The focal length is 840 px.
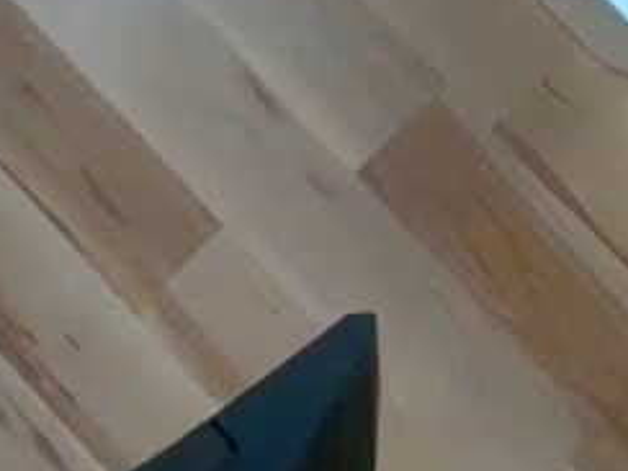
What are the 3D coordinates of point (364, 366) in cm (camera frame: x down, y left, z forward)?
(1.4, -0.6, 9.2)

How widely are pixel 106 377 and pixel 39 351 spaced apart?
0.026 meters

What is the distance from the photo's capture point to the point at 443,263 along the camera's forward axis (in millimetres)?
279

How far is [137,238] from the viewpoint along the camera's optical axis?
30.2cm

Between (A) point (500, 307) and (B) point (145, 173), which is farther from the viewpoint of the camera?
(B) point (145, 173)

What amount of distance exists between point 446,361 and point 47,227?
14.7 cm

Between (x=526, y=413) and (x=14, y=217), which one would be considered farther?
(x=14, y=217)

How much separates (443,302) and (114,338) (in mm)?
115

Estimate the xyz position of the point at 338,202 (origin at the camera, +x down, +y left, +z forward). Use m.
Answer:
(-0.012, -0.009, 0.287)

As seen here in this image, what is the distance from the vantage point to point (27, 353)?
309mm

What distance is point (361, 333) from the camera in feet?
0.325

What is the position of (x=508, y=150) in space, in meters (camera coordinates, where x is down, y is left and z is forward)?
(-0.029, -0.066, 0.276)

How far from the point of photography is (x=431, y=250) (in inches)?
11.04

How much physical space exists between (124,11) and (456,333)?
162 millimetres

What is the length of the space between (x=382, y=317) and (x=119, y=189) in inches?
4.02

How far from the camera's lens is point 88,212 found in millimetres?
305

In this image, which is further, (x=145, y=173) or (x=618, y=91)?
(x=145, y=173)

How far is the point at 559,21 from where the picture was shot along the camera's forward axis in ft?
0.894

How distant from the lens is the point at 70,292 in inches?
12.05

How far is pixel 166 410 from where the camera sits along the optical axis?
0.298m

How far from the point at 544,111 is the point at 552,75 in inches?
0.50
